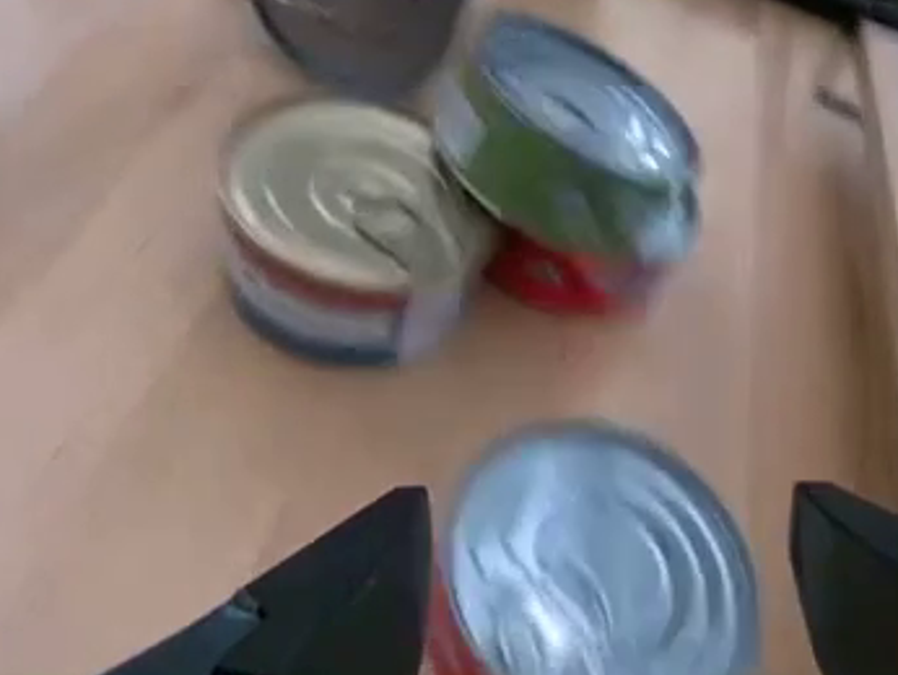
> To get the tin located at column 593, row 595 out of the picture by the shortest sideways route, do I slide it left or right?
right
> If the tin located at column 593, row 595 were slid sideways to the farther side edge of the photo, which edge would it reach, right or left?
left
